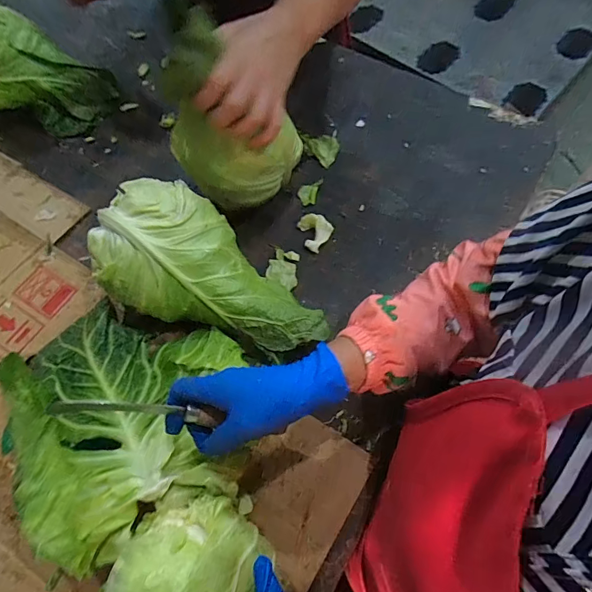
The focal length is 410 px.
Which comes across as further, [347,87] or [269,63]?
[347,87]

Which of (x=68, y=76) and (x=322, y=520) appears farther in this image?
(x=68, y=76)

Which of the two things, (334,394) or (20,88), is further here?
(20,88)

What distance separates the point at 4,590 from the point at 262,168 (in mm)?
524

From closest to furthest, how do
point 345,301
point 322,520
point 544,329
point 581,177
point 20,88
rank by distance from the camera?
1. point 544,329
2. point 322,520
3. point 345,301
4. point 20,88
5. point 581,177

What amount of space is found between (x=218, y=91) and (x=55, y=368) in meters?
0.351

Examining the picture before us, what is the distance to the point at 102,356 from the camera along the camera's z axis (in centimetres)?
45.8

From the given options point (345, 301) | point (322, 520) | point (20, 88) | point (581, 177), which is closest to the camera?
point (322, 520)

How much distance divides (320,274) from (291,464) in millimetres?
248

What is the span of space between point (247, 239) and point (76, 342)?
0.821 ft

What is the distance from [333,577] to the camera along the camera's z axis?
0.407 meters

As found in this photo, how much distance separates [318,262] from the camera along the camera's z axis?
0.564 m

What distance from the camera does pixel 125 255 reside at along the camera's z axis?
42.0 centimetres

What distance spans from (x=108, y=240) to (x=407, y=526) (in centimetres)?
39.2

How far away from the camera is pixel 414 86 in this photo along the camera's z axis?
0.728 m

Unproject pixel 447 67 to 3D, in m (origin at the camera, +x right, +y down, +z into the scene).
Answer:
(0.610, -0.920, 1.707)

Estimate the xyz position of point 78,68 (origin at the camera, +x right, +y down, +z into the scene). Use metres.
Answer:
(-0.330, -0.342, 0.620)

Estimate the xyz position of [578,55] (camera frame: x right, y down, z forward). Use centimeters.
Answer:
(119.8, -101.5, 181.0)

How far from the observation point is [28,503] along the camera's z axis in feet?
0.992

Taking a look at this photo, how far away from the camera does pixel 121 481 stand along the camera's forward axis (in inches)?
14.48

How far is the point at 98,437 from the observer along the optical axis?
0.411 metres

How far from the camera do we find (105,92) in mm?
645

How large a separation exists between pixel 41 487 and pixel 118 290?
0.663 feet
